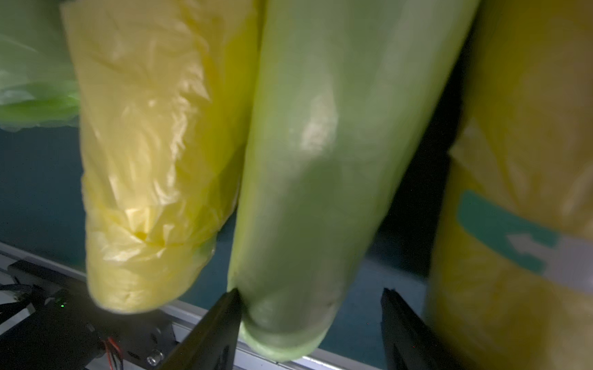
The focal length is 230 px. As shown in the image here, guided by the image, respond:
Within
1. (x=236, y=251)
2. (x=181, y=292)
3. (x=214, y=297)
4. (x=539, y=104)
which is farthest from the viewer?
(x=214, y=297)

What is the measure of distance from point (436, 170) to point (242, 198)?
0.243ft

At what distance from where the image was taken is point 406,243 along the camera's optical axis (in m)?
0.10

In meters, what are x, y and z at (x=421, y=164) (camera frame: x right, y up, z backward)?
(0.050, 0.008, -0.089)

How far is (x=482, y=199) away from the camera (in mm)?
54

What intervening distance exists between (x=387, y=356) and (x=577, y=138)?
0.267 ft

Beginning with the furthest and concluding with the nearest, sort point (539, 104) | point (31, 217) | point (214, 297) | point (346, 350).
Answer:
1. point (31, 217)
2. point (214, 297)
3. point (346, 350)
4. point (539, 104)

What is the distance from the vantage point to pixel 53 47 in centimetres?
9.1

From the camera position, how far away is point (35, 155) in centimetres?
17.7

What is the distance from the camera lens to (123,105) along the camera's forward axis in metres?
0.06

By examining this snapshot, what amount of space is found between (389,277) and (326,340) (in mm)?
63

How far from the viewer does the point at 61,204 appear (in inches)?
7.45

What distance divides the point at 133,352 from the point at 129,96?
0.792ft

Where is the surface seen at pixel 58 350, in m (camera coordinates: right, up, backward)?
(-0.179, -0.116, -0.186)

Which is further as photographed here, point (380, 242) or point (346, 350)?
point (346, 350)

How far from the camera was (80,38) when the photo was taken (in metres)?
0.06

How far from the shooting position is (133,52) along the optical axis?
0.196 feet

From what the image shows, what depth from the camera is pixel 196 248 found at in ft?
0.32

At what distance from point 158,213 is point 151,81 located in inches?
1.53

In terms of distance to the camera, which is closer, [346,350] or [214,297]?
[346,350]

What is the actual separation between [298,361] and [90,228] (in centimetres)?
14.2

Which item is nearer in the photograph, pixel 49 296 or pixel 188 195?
pixel 188 195

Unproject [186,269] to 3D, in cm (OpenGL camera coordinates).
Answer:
(-4.6, -3.3, -10.0)
